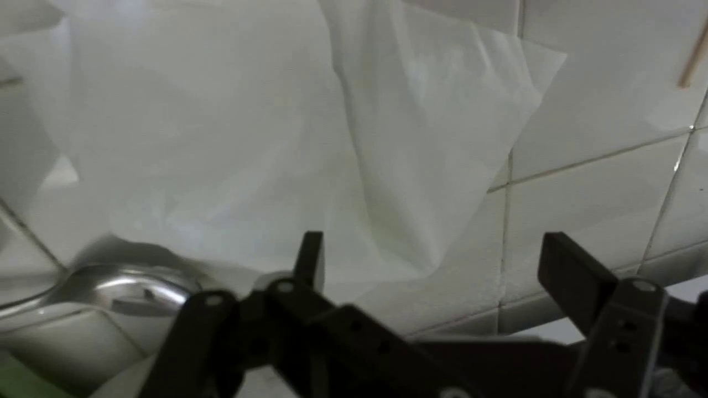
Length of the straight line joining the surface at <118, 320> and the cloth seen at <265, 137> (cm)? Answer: roughly 13 centimeters
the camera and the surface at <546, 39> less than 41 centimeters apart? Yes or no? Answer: yes
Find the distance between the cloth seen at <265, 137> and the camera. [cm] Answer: roughly 17 centimeters
